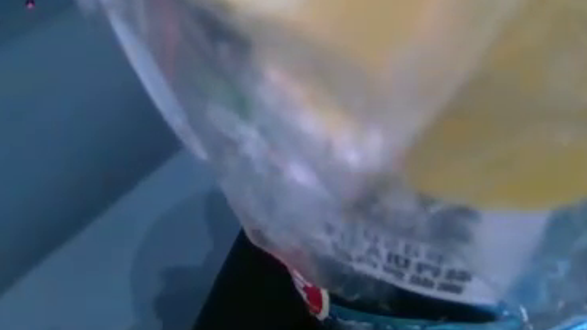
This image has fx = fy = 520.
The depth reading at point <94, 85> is 322 millimeters.
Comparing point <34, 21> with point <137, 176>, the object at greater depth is point <34, 21>.
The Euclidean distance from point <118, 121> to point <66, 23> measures 94 millimeters.
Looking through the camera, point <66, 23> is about 352 millimeters away.
